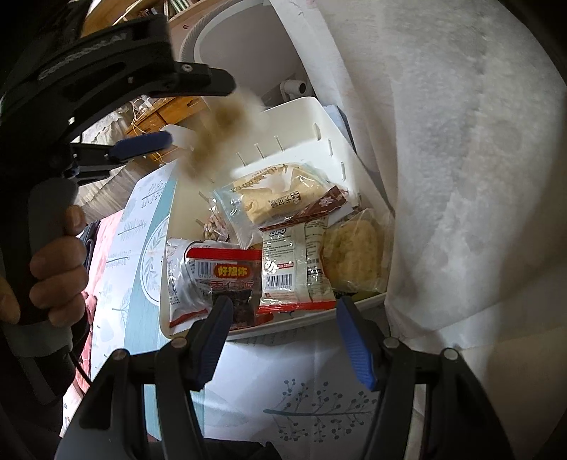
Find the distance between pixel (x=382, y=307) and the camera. 211 mm
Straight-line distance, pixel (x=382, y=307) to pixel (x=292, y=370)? 122 mm
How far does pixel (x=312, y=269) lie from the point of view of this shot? 168 mm
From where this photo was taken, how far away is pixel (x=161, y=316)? 198 mm
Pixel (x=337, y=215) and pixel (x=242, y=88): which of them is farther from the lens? pixel (x=242, y=88)
